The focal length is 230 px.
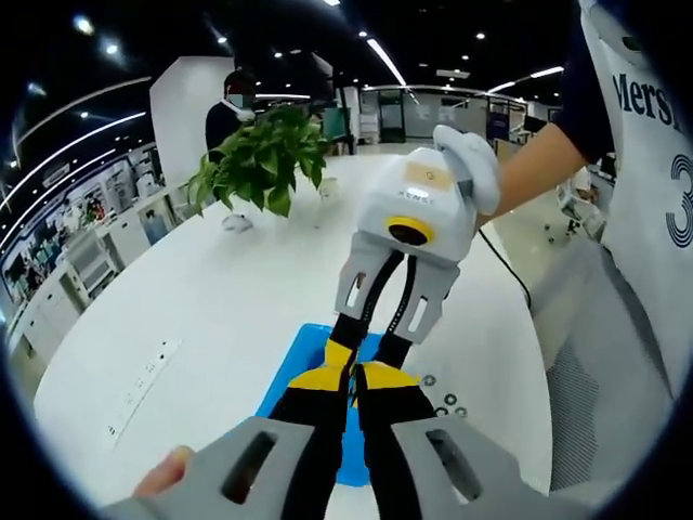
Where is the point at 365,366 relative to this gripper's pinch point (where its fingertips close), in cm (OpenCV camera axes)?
(0.4, -0.4, -0.5)

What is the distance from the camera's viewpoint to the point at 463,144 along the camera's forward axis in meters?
0.109

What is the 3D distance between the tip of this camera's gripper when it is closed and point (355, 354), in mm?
48

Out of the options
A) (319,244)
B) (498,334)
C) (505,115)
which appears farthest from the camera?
(505,115)

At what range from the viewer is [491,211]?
118 millimetres

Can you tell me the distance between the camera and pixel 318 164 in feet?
1.861

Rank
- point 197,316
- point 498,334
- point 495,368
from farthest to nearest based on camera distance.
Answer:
point 197,316 > point 498,334 > point 495,368

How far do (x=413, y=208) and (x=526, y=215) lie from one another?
339.9 cm

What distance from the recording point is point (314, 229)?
610 mm

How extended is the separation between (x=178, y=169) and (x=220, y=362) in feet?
11.565

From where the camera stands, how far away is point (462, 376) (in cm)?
24.1

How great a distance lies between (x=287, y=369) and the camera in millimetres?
229

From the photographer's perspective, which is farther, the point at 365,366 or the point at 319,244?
the point at 319,244

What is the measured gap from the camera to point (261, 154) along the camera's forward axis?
0.435 metres

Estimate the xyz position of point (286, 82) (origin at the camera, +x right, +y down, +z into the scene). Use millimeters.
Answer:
(-1503, -4151, 3954)

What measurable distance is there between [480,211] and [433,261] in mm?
52

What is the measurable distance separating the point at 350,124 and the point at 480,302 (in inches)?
68.24

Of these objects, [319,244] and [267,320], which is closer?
[267,320]

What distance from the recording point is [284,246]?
0.549 metres

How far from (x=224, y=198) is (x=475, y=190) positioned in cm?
59.1

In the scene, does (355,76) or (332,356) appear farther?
(355,76)

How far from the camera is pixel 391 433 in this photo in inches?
2.05

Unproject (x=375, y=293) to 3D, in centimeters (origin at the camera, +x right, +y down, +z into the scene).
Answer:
(1.9, 2.4, 17.6)

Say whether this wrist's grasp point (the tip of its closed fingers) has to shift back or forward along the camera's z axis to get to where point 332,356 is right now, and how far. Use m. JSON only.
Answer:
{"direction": "forward", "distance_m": 0.046}

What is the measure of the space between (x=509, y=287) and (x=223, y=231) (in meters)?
0.805

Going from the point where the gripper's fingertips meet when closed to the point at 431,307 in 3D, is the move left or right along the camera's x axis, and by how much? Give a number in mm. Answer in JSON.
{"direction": "right", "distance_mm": 54}

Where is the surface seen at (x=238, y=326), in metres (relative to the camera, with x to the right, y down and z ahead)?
(-0.190, 0.109, 0.343)
